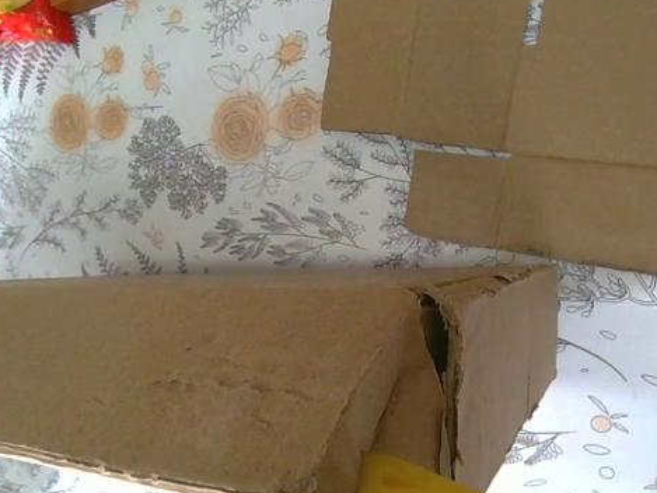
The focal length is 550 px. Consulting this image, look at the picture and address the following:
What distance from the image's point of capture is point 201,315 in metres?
0.12

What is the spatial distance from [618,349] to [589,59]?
0.436 ft

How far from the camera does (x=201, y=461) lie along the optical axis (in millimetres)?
76

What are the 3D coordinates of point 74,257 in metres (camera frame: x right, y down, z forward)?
(-0.182, 0.008, 0.397)

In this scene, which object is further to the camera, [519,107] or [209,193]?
[209,193]

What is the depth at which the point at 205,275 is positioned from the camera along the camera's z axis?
345 mm

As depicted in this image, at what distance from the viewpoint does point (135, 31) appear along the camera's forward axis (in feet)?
1.22

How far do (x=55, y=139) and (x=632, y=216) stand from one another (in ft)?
1.24

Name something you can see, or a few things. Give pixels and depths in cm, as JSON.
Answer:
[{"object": "box", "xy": [149, 373], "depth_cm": 10.0}]

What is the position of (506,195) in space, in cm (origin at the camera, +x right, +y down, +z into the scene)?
(8.6, -2.5, 26.2)

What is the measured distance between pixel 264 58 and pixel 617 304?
23.3cm

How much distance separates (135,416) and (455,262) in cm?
21.1

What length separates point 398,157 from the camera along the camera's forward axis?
0.29 m

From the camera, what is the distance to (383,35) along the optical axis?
292 mm

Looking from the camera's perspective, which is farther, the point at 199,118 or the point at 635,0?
the point at 199,118

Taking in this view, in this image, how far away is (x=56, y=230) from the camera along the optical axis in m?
0.41

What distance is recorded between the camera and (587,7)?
0.25 metres

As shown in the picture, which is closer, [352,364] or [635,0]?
[352,364]
